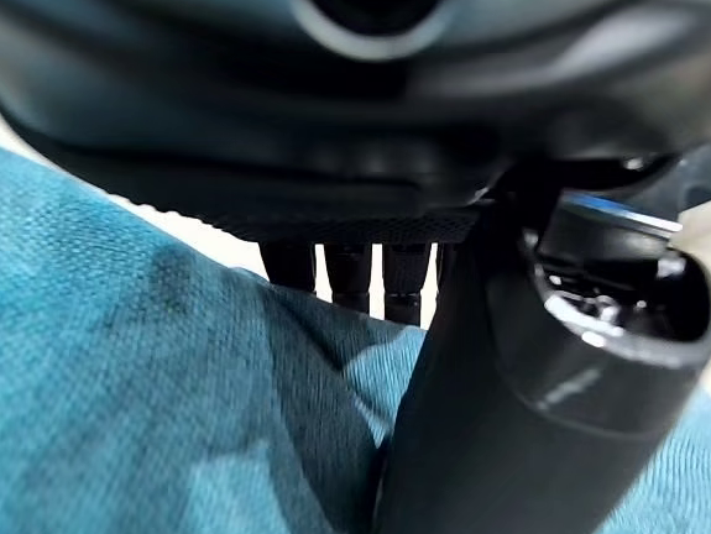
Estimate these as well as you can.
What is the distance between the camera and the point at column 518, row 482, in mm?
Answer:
62 mm
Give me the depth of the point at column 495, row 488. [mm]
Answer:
65 mm
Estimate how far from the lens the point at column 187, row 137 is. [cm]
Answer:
5.7 cm
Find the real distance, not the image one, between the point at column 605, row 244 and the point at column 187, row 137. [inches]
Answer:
2.6 in
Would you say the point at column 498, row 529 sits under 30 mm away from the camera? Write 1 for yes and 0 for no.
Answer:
0
